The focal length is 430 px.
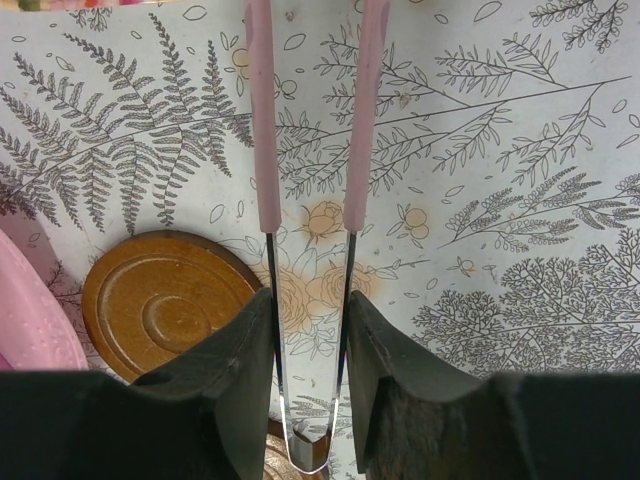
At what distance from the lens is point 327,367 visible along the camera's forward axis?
0.827 ft

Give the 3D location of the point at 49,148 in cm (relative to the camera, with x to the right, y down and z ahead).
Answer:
(-13.8, -4.7, 21.7)

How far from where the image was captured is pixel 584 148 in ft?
0.630

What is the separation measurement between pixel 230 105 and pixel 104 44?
6.3 centimetres

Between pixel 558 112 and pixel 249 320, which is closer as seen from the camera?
pixel 249 320

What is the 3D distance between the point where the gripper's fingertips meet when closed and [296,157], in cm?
8.3

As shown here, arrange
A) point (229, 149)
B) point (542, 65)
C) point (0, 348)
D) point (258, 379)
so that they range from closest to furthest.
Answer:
1. point (258, 379)
2. point (542, 65)
3. point (229, 149)
4. point (0, 348)

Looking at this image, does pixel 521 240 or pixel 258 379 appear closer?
pixel 258 379

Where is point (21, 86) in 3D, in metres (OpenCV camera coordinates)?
(-0.145, -0.075, 0.206)

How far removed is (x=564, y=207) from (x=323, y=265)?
0.389ft

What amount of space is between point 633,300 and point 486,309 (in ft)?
0.233

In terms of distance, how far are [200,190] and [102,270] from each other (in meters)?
0.071

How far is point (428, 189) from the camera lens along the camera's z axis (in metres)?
0.206

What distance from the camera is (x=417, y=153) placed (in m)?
0.200

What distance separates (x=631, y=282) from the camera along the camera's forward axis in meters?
0.213

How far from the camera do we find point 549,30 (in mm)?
176

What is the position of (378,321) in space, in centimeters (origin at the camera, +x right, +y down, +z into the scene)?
(1.5, 2.1, 11.0)

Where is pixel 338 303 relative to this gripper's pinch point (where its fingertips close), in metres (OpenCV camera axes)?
(0.013, 0.013, 0.074)

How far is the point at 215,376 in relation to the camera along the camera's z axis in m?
0.074

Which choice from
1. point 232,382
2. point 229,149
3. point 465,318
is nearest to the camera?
point 232,382

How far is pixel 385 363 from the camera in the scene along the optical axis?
83 millimetres

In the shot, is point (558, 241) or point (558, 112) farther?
point (558, 241)

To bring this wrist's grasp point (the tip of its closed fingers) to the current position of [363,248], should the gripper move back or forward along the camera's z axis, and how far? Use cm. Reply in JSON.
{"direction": "forward", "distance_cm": 7.2}

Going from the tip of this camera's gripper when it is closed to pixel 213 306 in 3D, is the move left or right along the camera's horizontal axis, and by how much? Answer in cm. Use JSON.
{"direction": "left", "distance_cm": 5.5}

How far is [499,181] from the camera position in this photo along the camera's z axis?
201 millimetres

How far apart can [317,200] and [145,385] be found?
152mm

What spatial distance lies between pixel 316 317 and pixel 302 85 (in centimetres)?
12.1
